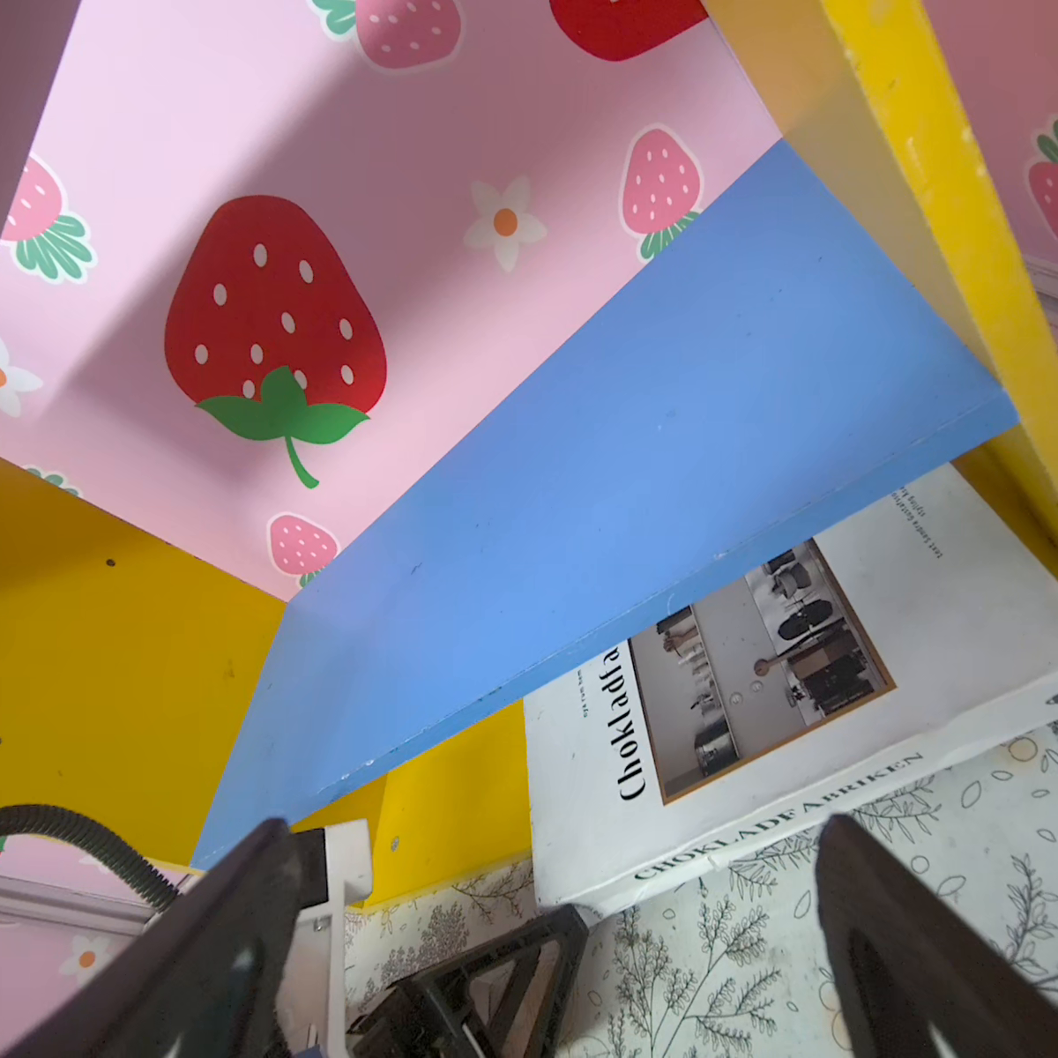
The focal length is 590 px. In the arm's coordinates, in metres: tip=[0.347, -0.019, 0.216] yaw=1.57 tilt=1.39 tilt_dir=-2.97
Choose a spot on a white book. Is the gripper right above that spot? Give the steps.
White book: at (904, 641)
Spot straight below the gripper: (765, 947)
Gap right in the picture ≈ 0.040 m
Gap up in the picture ≈ 0.104 m
Picture right, in the arm's axes = (cos(yaw), sin(yaw)) = (cos(1.57), sin(1.57)) = (0.001, 1.000)
Picture up, in the arm's axes = (-sin(yaw), cos(yaw)) = (-1.000, 0.001)
Move = gap right × picture right + gap up × picture up = 0.040 × (0.001, 1.000) + 0.104 × (-1.000, 0.001) = (-0.104, 0.040) m
Goal = tip + move = (0.347, -0.019) + (-0.104, 0.040) = (0.243, 0.021) m
Length of the move = √((-0.104)² + 0.040²) = 0.111 m
Lined up (within 0.02 m)? 0.111 ≥ 0.02, so no
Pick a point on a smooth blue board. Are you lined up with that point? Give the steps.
Smooth blue board: at (769, 383)
Spot straight below the gripper: (765, 947)
Gap right in the picture ≈ 0.052 m
Gap up in the picture ≈ 0.155 m
Picture right, in the arm's axes = (cos(yaw), sin(yaw)) = (cos(1.57), sin(1.57)) = (0.001, 1.000)
Picture up, in the arm's axes = (-sin(yaw), cos(yaw)) = (-1.000, 0.001)
Move = gap right × picture right + gap up × picture up = 0.052 × (0.001, 1.000) + 0.155 × (-1.000, 0.001) = (-0.155, 0.052) m
Goal = tip + move = (0.347, -0.019) + (-0.155, 0.052) = (0.192, 0.033) m
Length of the move = √((-0.155)² + 0.052²) = 0.163 m
Lined up (within 0.02 m)? 0.163 ≥ 0.02, so no
